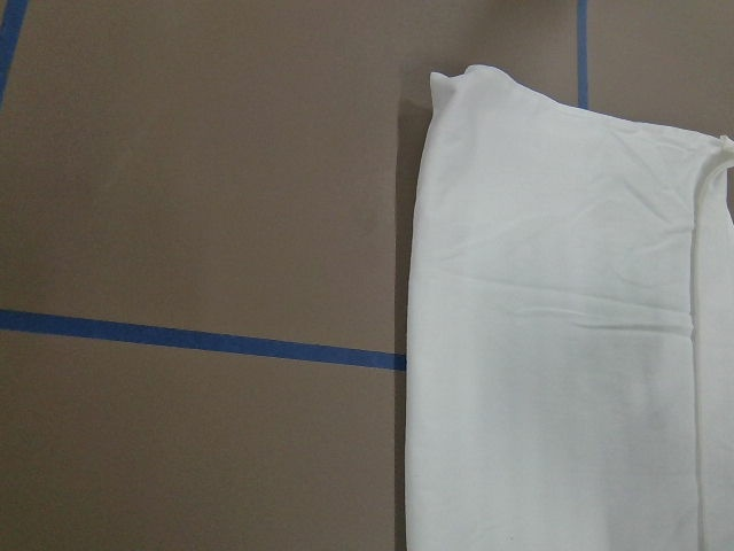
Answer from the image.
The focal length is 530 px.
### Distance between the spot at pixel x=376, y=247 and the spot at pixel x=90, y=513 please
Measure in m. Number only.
0.214

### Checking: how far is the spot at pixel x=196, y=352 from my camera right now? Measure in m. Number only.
0.296

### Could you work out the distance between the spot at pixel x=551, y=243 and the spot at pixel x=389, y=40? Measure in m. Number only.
0.187

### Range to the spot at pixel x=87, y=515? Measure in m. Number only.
0.264

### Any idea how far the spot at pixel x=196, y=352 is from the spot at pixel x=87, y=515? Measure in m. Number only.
0.094

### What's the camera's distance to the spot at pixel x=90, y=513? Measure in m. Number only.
0.265

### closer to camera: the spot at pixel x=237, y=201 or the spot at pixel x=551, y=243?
spot at pixel x=237, y=201

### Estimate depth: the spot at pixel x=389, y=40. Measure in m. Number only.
0.380

